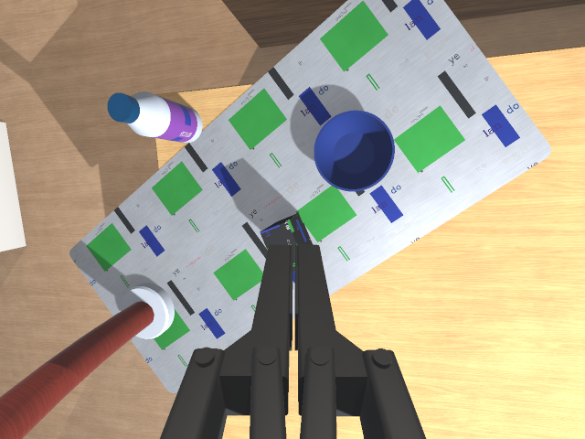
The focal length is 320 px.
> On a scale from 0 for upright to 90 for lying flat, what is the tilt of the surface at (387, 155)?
24°
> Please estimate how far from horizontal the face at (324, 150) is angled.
62°
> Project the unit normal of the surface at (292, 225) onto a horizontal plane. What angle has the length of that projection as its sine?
89°
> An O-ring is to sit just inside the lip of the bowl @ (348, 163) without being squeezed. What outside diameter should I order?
4in
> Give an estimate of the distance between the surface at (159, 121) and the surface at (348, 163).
10in
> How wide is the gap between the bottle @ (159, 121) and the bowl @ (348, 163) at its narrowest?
7in
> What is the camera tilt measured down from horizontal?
76°
